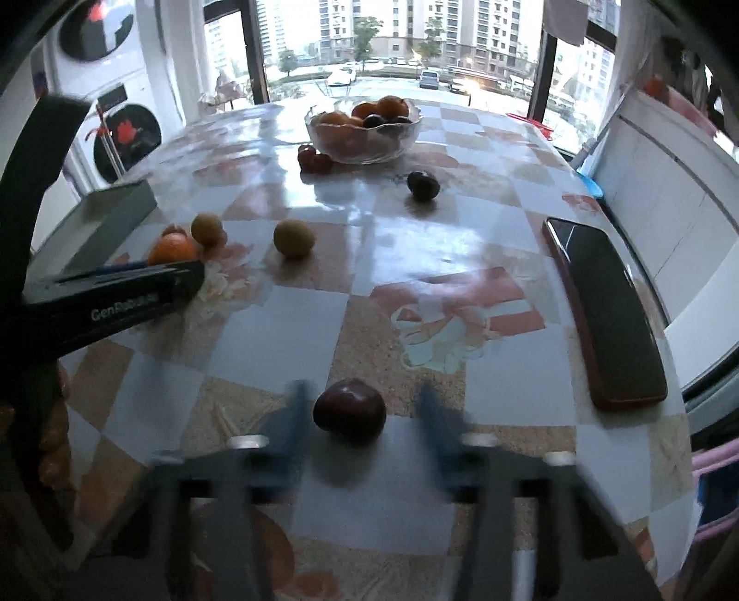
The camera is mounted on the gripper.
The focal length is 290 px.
**When you look at this picture and think about how far things are from the camera, which would you say is nearer, the black phone located at (605, 309) or the dark red plum located at (349, 411)?**
the dark red plum

**When you look at this picture and think about how far things are from the camera, which would you say is nearer, the point at (483, 130) or the point at (509, 270)?**
the point at (509, 270)

**When you look at this picture and think about how far things are from the camera, which would you say is nearer, the point at (360, 290) or the point at (328, 221)?**
the point at (360, 290)

